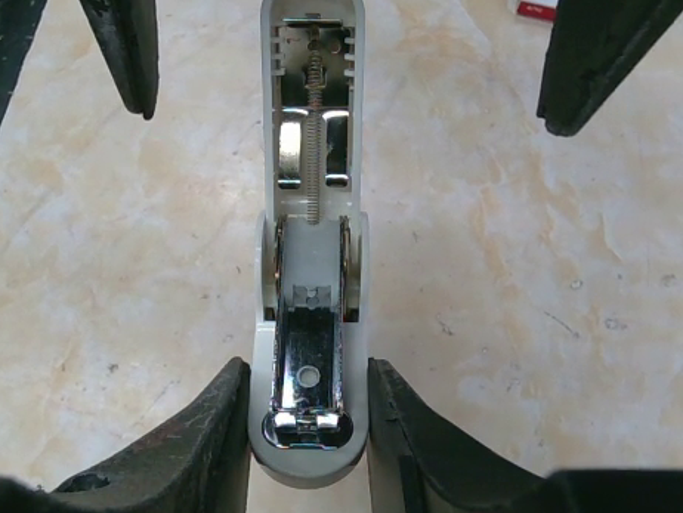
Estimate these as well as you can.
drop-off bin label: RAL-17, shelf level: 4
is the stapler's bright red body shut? no, it's light grey and open
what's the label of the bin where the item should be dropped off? it should go in the bin labelled RAL-17.
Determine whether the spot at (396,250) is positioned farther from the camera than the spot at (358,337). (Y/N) Y
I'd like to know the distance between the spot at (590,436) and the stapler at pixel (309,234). Approx. 18.2 centimeters
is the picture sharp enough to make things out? yes, it's reasonably clear
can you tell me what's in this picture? an open light grey stapler sits between dark gripper fingers above a cream, marble-patterned surface.
